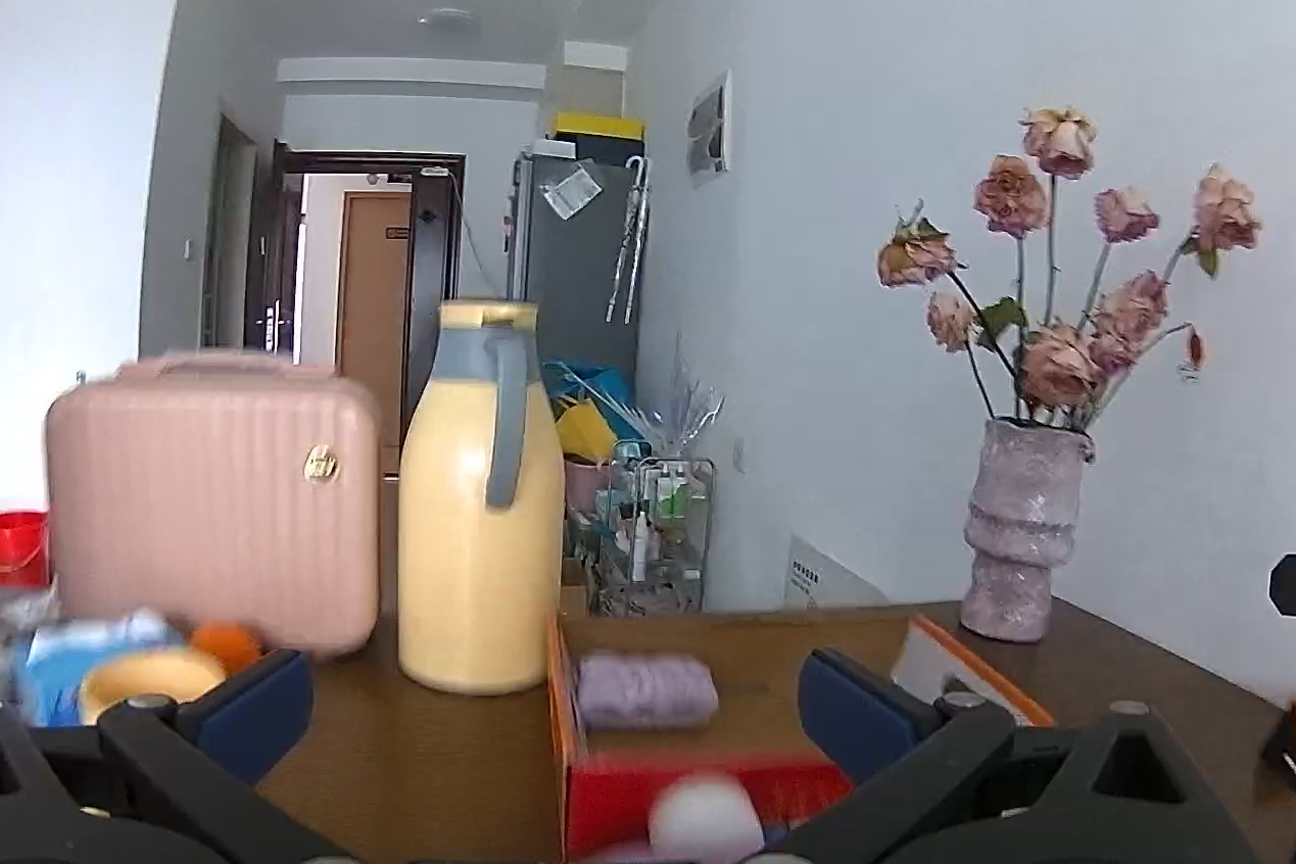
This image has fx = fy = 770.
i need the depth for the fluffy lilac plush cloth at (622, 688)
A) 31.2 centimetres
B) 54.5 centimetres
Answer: B
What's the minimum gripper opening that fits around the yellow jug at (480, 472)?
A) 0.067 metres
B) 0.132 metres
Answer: B
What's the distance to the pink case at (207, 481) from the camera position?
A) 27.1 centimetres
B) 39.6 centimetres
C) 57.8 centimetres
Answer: C
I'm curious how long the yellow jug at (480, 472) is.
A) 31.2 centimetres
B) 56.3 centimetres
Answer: A
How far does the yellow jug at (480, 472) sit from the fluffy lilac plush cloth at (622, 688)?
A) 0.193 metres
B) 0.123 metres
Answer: A
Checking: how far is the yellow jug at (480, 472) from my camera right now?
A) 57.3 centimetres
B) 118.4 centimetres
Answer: A
